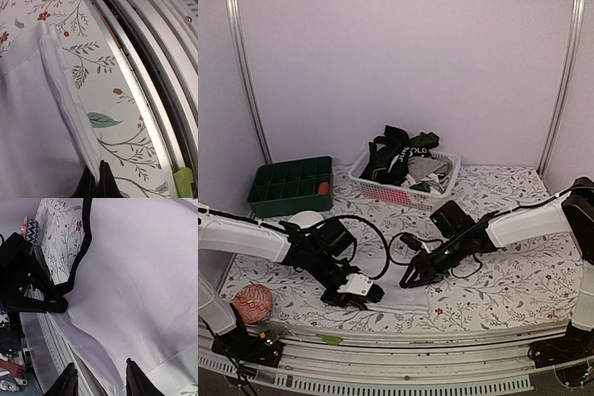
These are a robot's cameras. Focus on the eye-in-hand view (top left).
**What is the direct line distance between the white underwear seen at x=16, y=135 and pixel x=72, y=161? A rough figure will do. Reply in plain English.**
The distance from the white underwear seen at x=16, y=135 to pixel x=72, y=161 is 7 cm.

**Find the depth of pixel x=152, y=41. A rough figure will do. Reply in plain English.**
Pixel x=152, y=41 lies at roughly 14 cm from the camera.

**Please estimate how far pixel x=196, y=39 lies from pixel x=121, y=188. A rough figure will do. Reply in plain English.**
From pixel x=196, y=39 to pixel x=121, y=188 it is 19 cm.

**The white underwear seen at x=16, y=135 is how far from the camera? A rough figure will do. Reply in plain English.**
The z-distance from the camera to the white underwear seen at x=16, y=135 is 13 cm.

**distance from camera to pixel x=130, y=153? A rough figure will do. Reply in plain English.**
The range from the camera to pixel x=130, y=153 is 12 cm.

**What is the distance between the camera and pixel x=72, y=161? A rough figure will do. Reply in plain English.**
The camera sees pixel x=72, y=161 at a depth of 12 cm.

